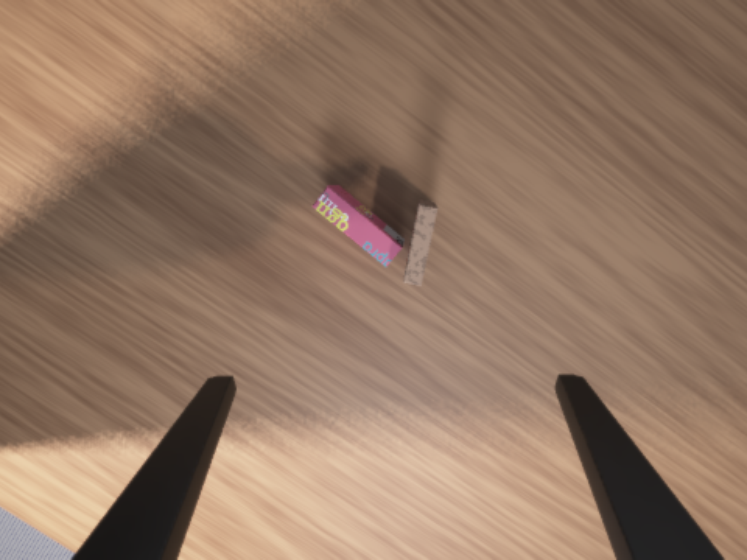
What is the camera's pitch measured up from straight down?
Around 13 degrees

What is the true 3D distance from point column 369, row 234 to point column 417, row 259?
Around 3.9 centimetres

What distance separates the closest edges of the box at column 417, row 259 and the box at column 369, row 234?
Around 0.4 centimetres

